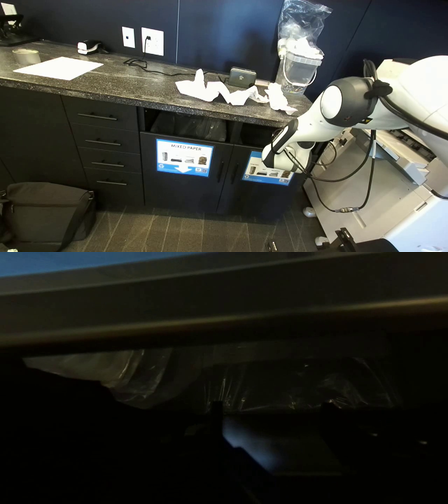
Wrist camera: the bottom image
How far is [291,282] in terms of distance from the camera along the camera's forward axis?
2.91 inches

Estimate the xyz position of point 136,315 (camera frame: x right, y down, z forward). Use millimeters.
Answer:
(-28, -20, 82)

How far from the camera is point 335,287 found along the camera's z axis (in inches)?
2.81

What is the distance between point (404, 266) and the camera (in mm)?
71

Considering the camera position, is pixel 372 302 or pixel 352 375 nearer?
pixel 372 302

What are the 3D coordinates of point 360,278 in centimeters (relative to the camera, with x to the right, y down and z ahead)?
(3.8, -2.8, 7.1)

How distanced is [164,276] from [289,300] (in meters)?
0.040

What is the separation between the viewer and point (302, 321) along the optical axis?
76 millimetres

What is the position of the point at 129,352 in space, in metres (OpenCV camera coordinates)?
(-0.080, -0.022, 0.215)

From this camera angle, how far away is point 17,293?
91 millimetres

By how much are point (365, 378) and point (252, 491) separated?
0.422m

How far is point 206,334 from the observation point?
8.4 cm

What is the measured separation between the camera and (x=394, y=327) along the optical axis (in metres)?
0.078

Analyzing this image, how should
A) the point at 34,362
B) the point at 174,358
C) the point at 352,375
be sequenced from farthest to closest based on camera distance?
the point at 352,375 → the point at 174,358 → the point at 34,362

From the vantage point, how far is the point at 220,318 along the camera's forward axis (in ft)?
0.254

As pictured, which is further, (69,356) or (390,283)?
(69,356)

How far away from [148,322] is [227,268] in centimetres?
3.0

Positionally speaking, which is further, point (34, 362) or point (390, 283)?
point (34, 362)

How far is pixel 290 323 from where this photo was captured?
3.05 inches

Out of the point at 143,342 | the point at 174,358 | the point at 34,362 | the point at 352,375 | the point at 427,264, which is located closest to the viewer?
the point at 427,264

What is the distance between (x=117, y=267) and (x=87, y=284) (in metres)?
0.012

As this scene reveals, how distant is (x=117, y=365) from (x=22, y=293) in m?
0.126

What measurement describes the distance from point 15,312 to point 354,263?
4.40 inches
